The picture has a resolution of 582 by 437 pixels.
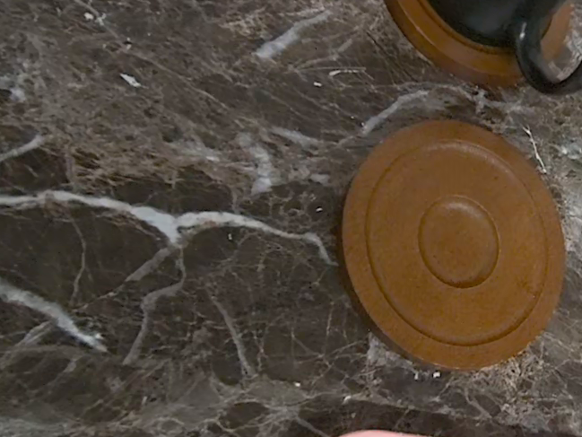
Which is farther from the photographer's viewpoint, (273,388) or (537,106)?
(537,106)

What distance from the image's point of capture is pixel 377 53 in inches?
11.61

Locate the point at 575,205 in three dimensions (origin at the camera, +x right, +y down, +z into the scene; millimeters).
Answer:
(147, -7, 290)

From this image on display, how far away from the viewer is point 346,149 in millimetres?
278

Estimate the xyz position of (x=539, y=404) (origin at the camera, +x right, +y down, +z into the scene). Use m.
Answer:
(0.113, 0.081, 0.258)

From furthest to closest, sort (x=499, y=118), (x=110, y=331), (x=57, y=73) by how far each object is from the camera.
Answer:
(x=499, y=118)
(x=57, y=73)
(x=110, y=331)

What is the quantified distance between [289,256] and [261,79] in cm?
7.4

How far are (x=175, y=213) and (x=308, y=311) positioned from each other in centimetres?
6.2

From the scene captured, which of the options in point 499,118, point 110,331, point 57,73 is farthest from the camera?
point 499,118

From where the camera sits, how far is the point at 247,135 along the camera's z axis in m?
0.273

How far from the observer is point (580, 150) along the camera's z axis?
0.983 feet

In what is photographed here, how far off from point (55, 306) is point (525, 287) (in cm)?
18.4

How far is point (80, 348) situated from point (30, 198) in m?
0.053

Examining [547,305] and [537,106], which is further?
[537,106]

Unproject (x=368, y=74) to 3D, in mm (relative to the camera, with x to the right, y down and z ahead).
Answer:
(38, -63, 291)

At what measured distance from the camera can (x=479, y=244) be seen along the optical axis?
268 millimetres

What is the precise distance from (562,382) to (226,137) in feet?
0.598

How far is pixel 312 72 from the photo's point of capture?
0.286 meters

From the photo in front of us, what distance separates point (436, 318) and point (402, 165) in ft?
0.214

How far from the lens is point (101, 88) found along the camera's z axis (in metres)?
0.270

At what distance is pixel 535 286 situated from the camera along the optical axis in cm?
26.4

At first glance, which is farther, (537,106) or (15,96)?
(537,106)

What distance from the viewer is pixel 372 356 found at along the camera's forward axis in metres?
0.254
